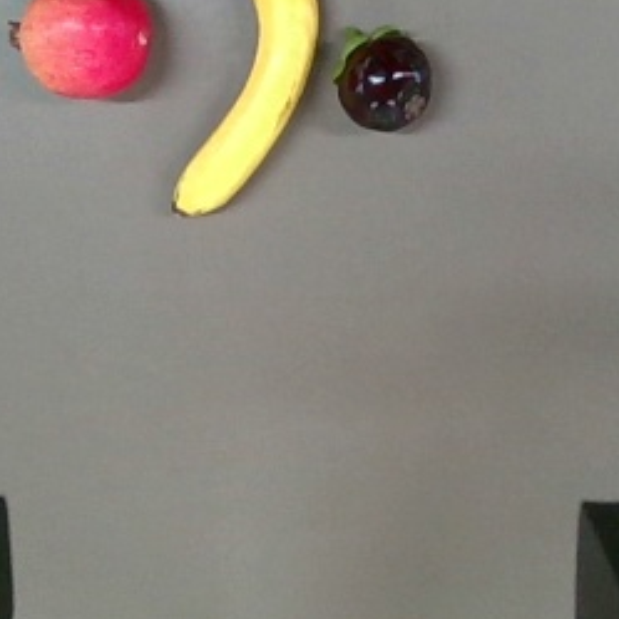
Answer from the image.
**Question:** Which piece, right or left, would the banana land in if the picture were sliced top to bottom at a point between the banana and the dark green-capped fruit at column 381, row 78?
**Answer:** left

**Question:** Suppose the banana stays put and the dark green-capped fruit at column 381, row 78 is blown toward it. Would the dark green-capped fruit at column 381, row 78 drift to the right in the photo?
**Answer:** no

